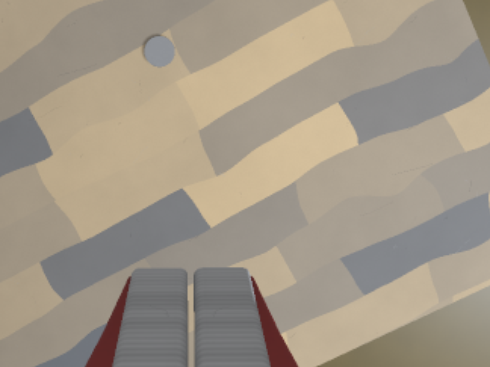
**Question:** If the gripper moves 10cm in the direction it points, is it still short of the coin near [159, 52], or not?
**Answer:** yes

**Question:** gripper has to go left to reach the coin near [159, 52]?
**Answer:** yes

